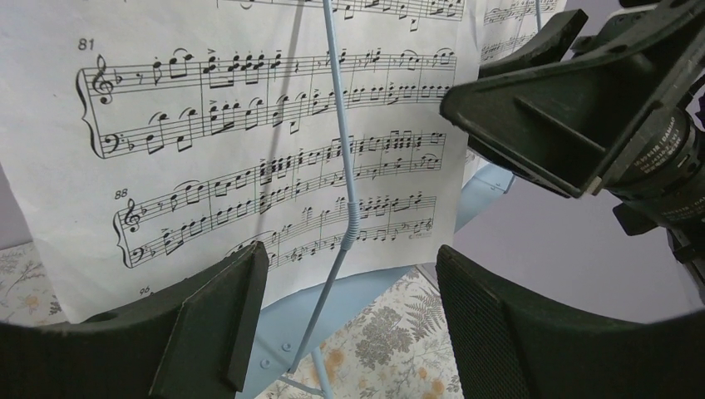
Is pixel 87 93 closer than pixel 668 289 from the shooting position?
Yes

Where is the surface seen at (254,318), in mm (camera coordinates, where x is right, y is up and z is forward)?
(-37, -43, 132)

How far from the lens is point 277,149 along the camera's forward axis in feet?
0.49

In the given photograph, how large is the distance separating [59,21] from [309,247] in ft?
0.46

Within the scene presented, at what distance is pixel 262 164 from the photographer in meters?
0.15

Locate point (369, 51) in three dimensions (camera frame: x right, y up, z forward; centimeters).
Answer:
(0.7, 7.1, 16.6)

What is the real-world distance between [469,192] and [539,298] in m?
0.27

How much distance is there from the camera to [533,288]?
2.639 feet

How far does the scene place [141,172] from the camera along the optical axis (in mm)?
109

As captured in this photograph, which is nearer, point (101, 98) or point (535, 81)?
point (101, 98)

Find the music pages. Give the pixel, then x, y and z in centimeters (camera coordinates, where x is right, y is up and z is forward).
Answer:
(233, 141), at (-4.5, 2.3, 13.1)

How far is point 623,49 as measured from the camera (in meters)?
0.15

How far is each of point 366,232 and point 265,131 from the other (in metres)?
0.11

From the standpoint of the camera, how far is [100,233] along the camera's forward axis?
10.7cm

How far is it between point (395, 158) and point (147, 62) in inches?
5.58

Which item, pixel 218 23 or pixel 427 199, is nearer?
pixel 218 23

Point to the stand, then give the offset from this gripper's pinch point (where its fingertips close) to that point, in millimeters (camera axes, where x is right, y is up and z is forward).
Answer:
(486, 195), offset (131, 26, 198)

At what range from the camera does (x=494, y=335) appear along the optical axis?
8.7cm

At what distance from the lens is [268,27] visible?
0.12 m
